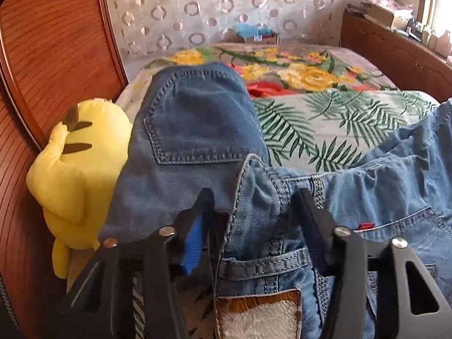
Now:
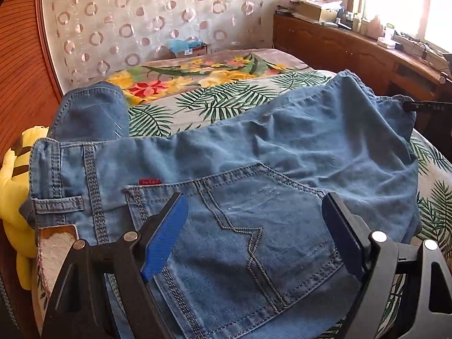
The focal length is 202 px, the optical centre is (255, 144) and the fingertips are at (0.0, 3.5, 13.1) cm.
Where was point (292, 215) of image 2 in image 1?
[449, 252]
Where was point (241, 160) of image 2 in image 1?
[415, 199]
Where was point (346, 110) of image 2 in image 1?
out of view
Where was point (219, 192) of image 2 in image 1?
[409, 233]
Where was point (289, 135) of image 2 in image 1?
[432, 170]
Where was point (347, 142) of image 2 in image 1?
out of view
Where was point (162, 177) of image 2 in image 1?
[373, 220]
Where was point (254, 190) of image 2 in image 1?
[427, 232]
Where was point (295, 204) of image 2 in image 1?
[449, 243]
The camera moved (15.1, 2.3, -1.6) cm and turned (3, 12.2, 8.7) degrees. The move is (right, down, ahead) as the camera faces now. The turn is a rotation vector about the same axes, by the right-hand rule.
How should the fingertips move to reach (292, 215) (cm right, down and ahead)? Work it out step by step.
Match in image 1: (449, 252)
Lens distortion: too large to triangulate
Depth ≈ 16.6 cm
Right of the camera ≈ 3.3 cm
Down from the camera ≈ 6.2 cm
Offset = (right, down, depth) - fingertips = (3.3, 6.2, 16.6) - (0.0, 3.5, 13.1) = (3.3, 2.7, 3.5) cm
Between the fingers? no
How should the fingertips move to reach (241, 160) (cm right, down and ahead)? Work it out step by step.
Match in image 1: (415, 199)
Lens distortion: too large to triangulate
Depth ≈ 20.9 cm
Right of the camera = (x - centre x) * depth / focal length = (241 - 255) * 20.9 / 202 = -1.4 cm
Down from the camera = (y - centre y) * depth / focal length = (160 - 144) * 20.9 / 202 = 1.7 cm
Offset = (right, down, depth) - fingertips = (-1.4, 1.7, 20.9) - (0.0, 3.5, 13.1) = (-1.4, -1.8, 7.8) cm
Between the fingers? no
